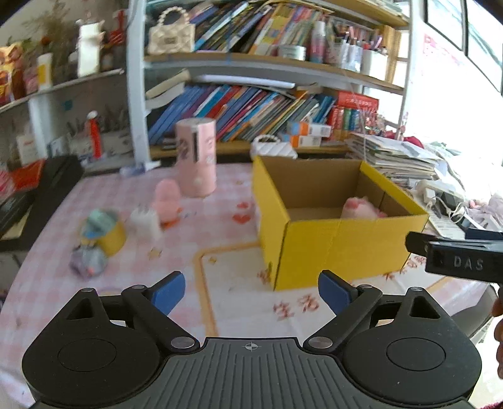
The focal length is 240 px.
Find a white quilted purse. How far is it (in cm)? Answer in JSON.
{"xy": [175, 37], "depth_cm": 45.5}
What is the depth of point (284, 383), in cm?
4.5
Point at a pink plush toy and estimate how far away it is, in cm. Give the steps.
Location: (166, 196)
Opposite edges: (162, 222), (170, 179)
Span in the image = √((170 - 162)² + (222 - 179)²) = 44 px
Actual span ≈ 7.7 cm
Depth = focal length · actual span / span in the image = 240 · 7.7 / 44 = 42.0 cm
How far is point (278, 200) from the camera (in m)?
0.28
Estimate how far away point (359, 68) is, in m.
0.61
